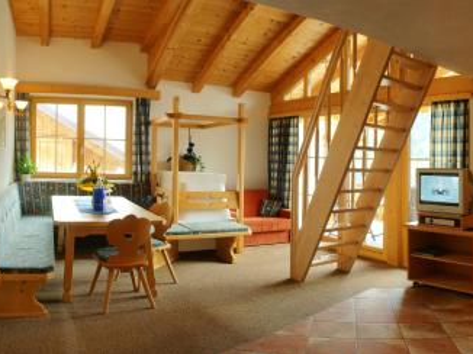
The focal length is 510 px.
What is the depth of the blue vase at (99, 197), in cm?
504.7
